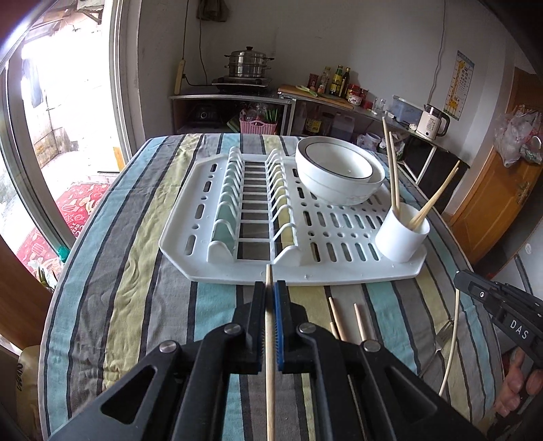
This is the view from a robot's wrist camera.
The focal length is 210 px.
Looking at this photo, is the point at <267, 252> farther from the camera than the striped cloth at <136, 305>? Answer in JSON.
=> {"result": true}
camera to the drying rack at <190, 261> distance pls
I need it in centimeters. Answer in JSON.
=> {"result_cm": 23}
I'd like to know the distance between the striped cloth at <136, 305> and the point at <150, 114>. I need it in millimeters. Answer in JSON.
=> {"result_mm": 1106}
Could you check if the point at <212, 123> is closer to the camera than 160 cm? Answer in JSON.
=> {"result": true}
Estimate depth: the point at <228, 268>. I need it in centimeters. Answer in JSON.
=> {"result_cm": 23}
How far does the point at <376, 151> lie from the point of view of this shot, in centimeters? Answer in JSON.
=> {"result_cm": 138}
